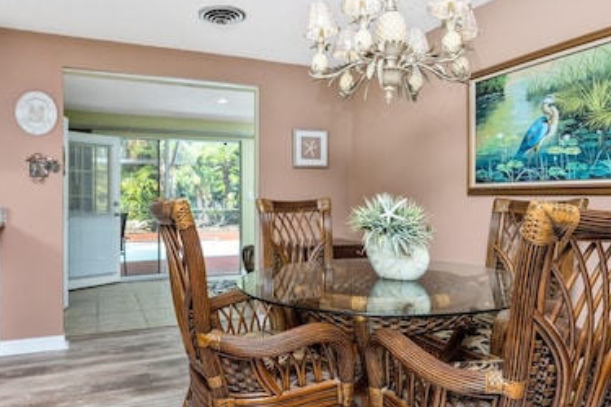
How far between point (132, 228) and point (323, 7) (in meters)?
5.31

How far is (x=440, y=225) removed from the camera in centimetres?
320

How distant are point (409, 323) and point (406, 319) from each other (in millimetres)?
135

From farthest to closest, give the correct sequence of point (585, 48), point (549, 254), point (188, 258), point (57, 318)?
1. point (57, 318)
2. point (585, 48)
3. point (188, 258)
4. point (549, 254)

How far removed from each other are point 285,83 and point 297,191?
0.97m

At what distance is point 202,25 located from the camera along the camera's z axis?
9.82ft

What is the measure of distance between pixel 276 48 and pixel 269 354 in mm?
2716

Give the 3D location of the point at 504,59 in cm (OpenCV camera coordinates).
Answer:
(117, -86, 268)

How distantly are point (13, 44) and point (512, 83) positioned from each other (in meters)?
3.33

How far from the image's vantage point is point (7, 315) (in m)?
3.05

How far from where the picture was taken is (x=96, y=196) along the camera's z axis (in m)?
5.57

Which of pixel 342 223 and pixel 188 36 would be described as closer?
pixel 188 36

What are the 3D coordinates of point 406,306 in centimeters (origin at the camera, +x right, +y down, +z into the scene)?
(32, 33, 149)

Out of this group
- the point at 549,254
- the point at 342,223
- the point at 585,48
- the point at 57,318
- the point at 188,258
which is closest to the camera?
the point at 549,254

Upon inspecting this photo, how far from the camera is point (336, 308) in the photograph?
1.45m

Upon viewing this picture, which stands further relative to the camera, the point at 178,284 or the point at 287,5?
the point at 287,5

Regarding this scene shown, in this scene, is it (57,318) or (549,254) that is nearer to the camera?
(549,254)

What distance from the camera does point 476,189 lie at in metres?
2.88

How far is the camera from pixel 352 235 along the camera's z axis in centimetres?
411

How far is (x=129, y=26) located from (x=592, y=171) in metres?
2.93

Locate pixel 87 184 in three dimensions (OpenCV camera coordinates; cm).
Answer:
(-276, -24, 544)

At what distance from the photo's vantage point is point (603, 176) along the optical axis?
217 cm

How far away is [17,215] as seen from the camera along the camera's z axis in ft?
10.0
